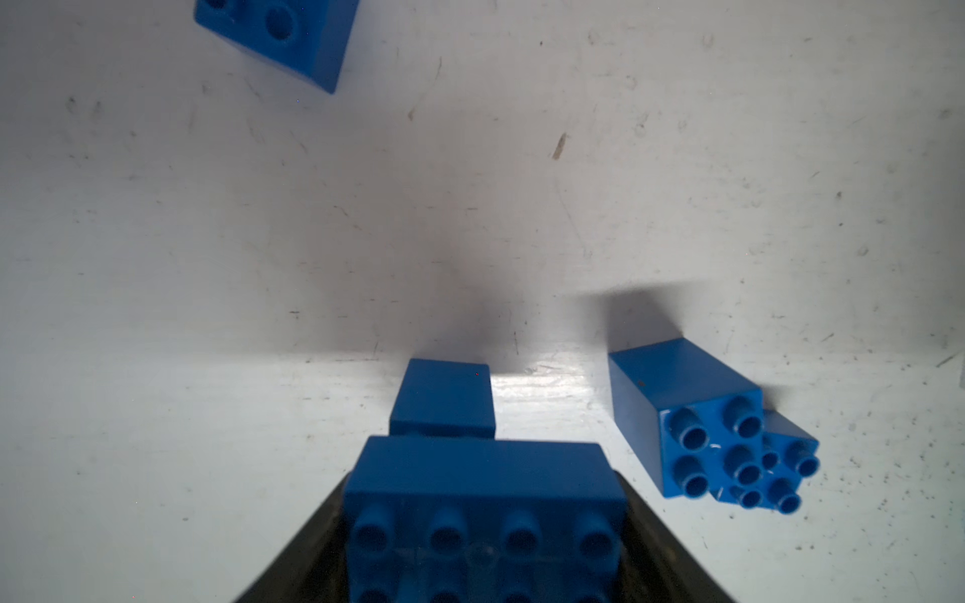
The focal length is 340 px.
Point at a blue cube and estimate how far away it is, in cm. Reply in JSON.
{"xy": [444, 398], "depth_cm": 10.9}
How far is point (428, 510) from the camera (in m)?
0.07
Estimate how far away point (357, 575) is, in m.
0.07
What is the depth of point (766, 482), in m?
0.13
